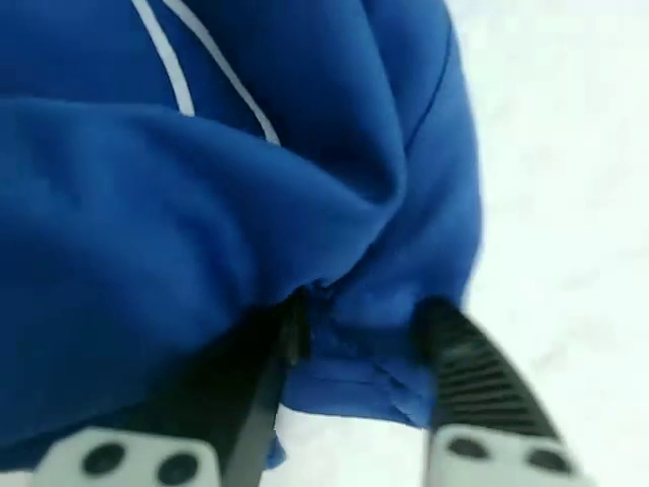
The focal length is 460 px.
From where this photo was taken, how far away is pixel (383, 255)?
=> About 12.9 centimeters.
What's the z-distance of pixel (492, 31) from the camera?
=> About 15.0 centimeters.
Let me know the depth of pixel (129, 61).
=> About 13.1 centimeters.
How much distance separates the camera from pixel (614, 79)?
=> About 15.2 centimeters.
